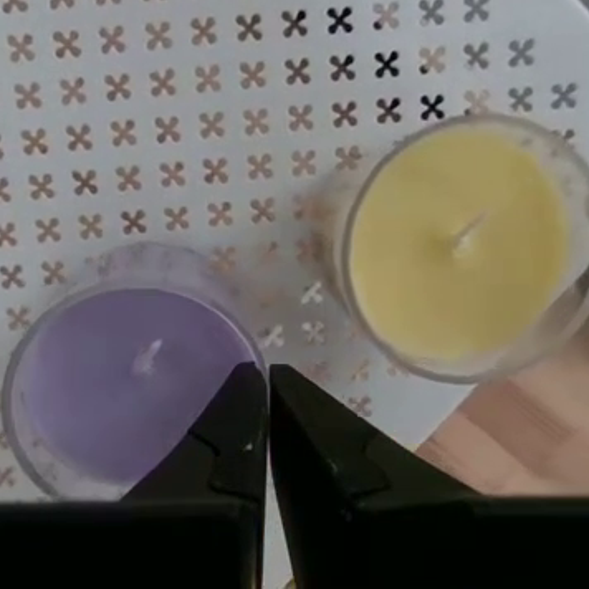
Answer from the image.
Operator: Find the true width of the round yellow candle at (460, 232). (Unit: centimeters) Digits only.
Robot: 4.2
Operator: How much is the distance from the round yellow candle at (460, 232) to the small purple candle at (129, 356)? (Unit: centimeters) Digits only.
Robot: 7.0
